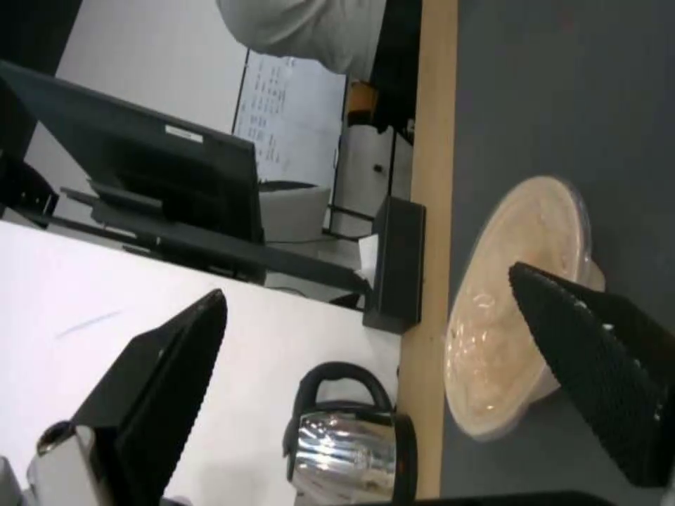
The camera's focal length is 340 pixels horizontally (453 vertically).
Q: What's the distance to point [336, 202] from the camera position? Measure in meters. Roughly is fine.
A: 3.00 m.
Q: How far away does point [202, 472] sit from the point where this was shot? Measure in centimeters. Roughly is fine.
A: 70 cm.
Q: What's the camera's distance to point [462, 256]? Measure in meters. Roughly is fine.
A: 0.58 m.
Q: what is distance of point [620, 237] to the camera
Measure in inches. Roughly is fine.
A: 12 in.
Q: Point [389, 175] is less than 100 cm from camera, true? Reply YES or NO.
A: NO.
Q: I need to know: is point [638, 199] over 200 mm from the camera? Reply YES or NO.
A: YES.
